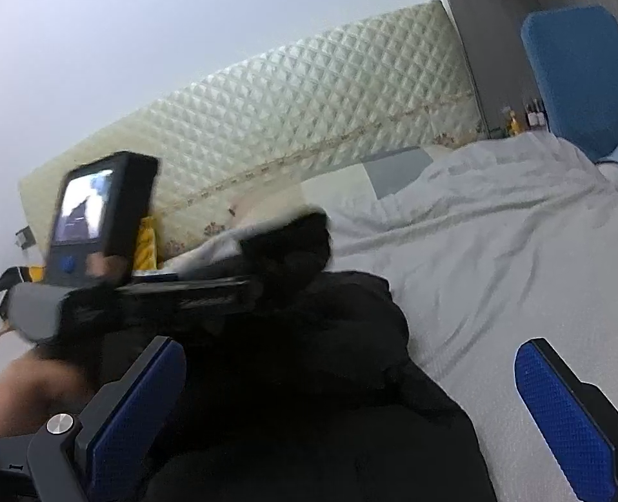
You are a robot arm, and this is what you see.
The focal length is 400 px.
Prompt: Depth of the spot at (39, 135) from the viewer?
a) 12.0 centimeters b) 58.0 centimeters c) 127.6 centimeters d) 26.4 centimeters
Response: c

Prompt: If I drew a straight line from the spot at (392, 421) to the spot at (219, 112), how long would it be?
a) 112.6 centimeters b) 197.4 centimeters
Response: a

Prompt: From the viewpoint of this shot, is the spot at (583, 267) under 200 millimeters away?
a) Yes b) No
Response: b

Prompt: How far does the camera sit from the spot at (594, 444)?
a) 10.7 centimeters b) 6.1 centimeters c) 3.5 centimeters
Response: b

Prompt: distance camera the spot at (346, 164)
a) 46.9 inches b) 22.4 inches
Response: a

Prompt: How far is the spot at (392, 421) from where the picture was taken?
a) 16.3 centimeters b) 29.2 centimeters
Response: b

